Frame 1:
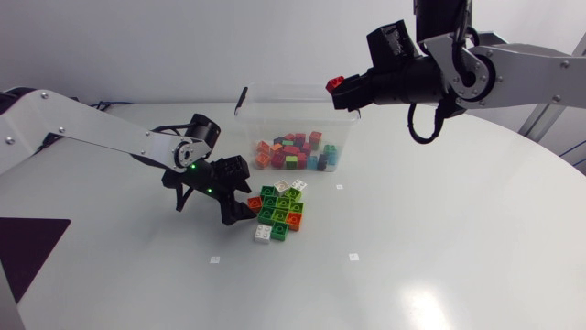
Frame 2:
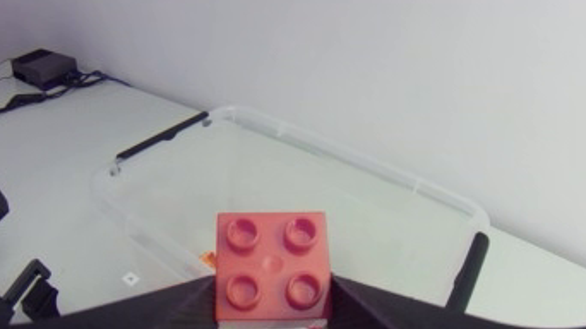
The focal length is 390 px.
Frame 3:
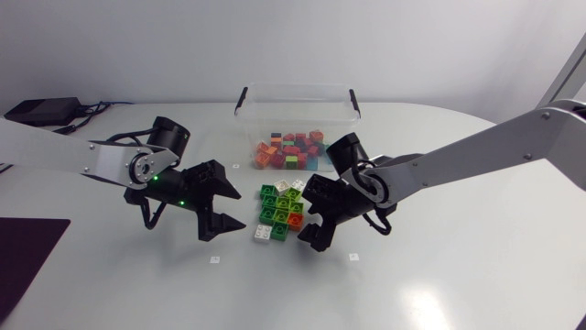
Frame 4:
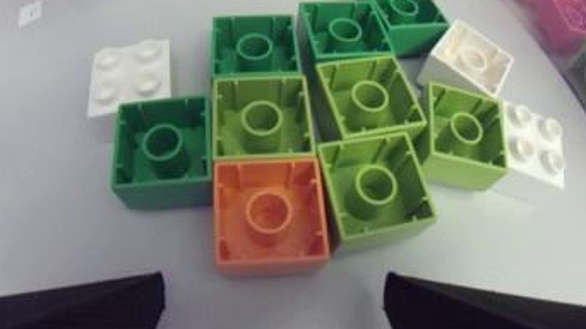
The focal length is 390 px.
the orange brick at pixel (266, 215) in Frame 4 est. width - 1.2 in
